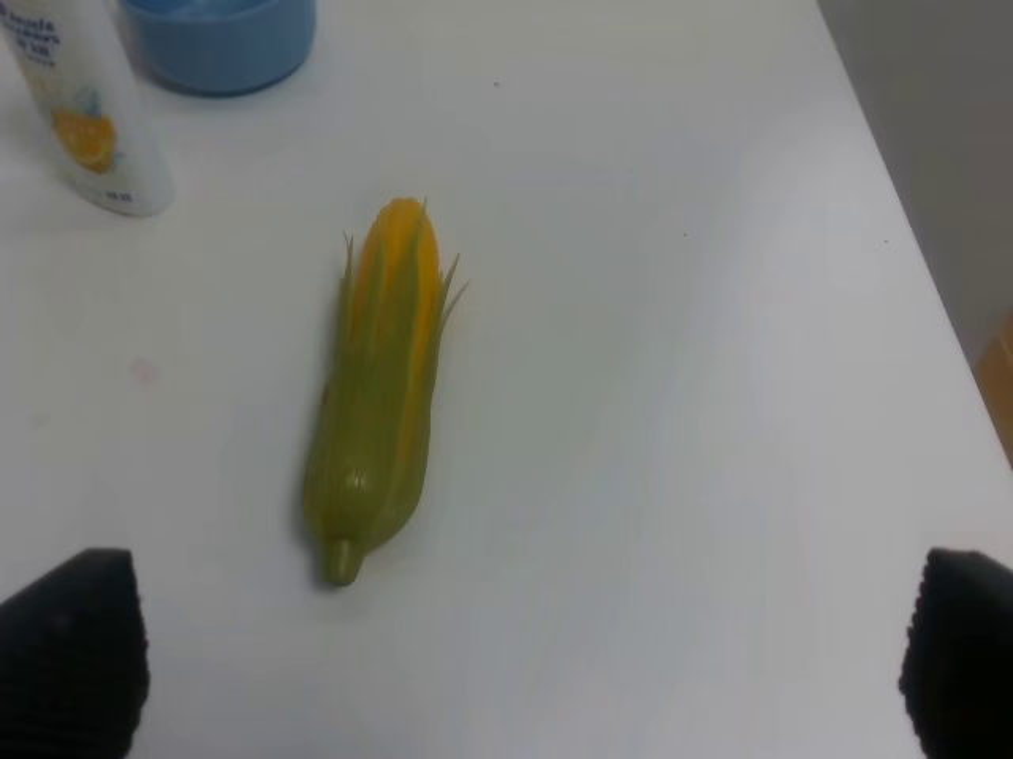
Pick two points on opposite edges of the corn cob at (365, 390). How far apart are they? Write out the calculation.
True size ≈ 4.6 cm
Opposite edges: (324, 383), (431, 402)
Size in pixels = √((431 − 324)² + (402 − 383)²) = 109 px
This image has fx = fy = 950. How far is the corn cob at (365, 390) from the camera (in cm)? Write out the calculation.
Depth = focal length × true size / size in pixels = 950 × 4.6 / 109 = 40.1 cm
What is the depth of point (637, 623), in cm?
37.3
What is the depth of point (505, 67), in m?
0.59
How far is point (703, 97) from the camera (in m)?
0.57
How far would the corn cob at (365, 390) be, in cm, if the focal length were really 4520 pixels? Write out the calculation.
Depth = focal length × true size / size in pixels = 4520 × 4.6 / 109 = 190.8 cm
